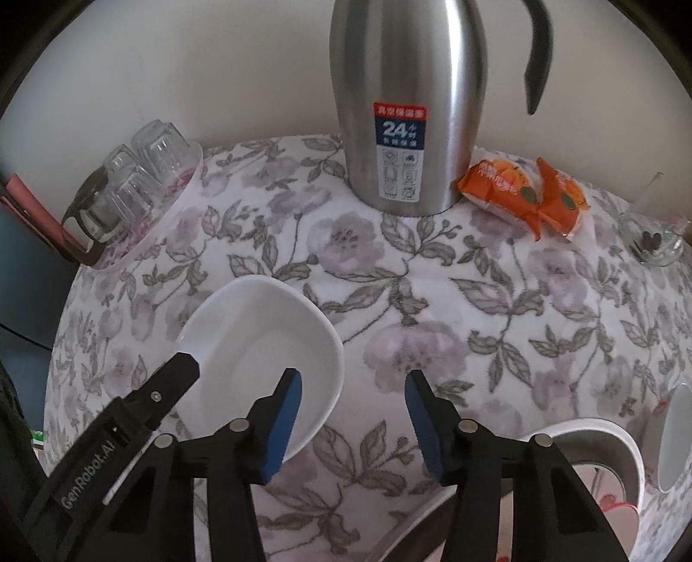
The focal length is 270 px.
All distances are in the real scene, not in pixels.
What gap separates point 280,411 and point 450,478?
0.062 m

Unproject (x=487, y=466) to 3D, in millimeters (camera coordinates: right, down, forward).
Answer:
(37, 44, 55)

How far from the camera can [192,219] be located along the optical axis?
0.278 meters

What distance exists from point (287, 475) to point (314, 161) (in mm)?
325

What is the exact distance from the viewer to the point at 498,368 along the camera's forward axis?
0.178 m

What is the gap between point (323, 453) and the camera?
16.9 centimetres

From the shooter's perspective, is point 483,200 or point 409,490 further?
point 483,200

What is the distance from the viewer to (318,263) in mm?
229

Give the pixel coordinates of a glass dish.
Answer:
(657, 247)

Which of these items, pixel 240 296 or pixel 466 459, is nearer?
pixel 466 459

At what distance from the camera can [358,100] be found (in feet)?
0.479

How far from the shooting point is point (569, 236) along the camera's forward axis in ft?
0.634

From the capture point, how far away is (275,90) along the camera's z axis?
0.877ft

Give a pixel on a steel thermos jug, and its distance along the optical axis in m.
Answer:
(398, 104), 0.137 m

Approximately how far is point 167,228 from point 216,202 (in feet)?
0.264

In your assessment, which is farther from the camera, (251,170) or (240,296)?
(251,170)

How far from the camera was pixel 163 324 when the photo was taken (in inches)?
8.87

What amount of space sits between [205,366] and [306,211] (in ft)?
0.573

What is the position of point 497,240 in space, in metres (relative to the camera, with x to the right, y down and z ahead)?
(0.138, -0.061, 0.219)
